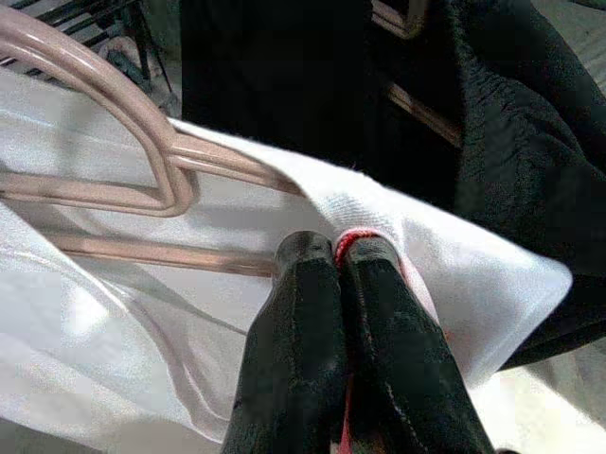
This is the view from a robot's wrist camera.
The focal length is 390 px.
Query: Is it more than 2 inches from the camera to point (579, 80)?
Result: yes
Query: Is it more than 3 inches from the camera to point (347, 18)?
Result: yes
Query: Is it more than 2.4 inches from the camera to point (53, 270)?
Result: yes
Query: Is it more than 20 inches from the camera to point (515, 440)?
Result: yes
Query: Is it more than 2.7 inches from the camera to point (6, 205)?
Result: yes
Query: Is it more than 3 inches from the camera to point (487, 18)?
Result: yes
